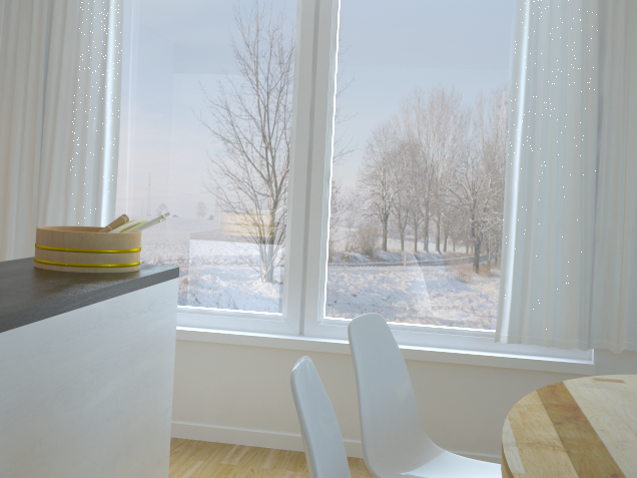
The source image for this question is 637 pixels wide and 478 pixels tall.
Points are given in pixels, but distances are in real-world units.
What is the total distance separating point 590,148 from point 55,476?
109 inches

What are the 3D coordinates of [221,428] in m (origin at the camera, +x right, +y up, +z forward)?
(-0.48, -0.93, 4.45)

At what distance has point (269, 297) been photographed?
4496 mm

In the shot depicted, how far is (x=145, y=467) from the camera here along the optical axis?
10.3 ft

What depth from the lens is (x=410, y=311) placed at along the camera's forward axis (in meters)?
4.40

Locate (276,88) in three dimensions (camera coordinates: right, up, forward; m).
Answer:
(-0.21, 0.76, 4.44)

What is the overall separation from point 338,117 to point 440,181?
23.3 inches

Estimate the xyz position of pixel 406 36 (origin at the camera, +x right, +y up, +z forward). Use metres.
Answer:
(0.43, 1.00, 4.34)

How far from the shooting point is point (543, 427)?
7.30ft

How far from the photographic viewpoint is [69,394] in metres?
2.43

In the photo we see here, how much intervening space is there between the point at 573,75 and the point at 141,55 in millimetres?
2141

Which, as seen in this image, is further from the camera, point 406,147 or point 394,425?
point 406,147

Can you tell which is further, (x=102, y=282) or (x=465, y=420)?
(x=465, y=420)

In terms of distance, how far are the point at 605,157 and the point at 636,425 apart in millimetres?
2012

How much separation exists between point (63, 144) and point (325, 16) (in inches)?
57.9

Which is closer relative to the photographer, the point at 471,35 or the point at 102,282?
the point at 102,282

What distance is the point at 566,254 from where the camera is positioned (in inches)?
161

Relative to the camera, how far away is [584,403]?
8.25 feet

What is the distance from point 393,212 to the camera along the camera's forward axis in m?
4.39

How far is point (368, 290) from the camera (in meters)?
4.43

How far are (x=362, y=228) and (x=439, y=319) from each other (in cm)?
57
